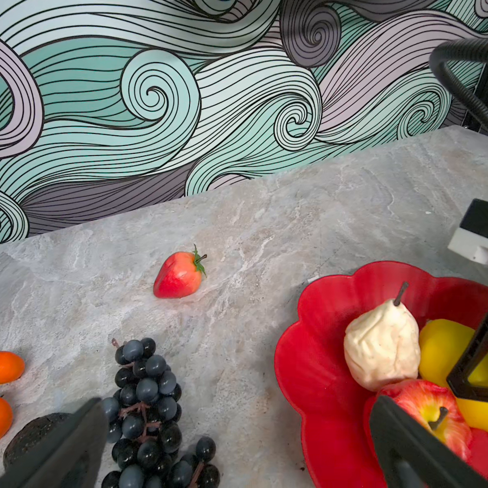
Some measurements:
With left and right reversed by mistake, which of the red apple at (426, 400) or the red strawberry at (179, 277) would be picked as 'the one on the right'?
the red strawberry
To bring the camera into contact with one of the red strawberry at (179, 277) or the red apple, which needs less travel?
the red apple
Would 'it's to the left of the red strawberry at (179, 277)' be a correct hint for locating the red apple in this photo?
no
When painting this scene from back to front, would the red apple be painted after the red strawberry at (179, 277)?
yes
